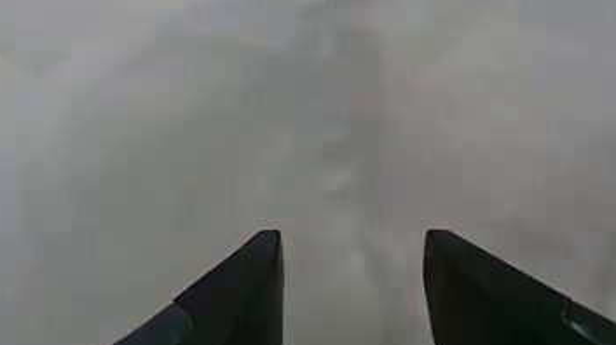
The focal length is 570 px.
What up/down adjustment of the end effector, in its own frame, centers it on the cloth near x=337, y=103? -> up 1.2 centimeters
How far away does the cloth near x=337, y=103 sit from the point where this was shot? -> 17.4 centimeters
